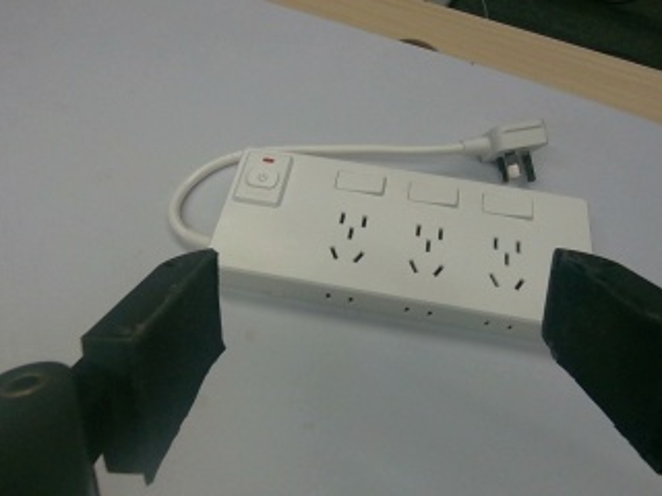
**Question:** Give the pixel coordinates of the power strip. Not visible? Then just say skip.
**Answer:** 404,242

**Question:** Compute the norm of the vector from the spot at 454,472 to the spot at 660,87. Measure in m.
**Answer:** About 0.374 metres.

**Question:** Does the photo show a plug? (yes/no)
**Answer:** Yes.

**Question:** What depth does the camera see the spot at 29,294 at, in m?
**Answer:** About 0.263 metres.

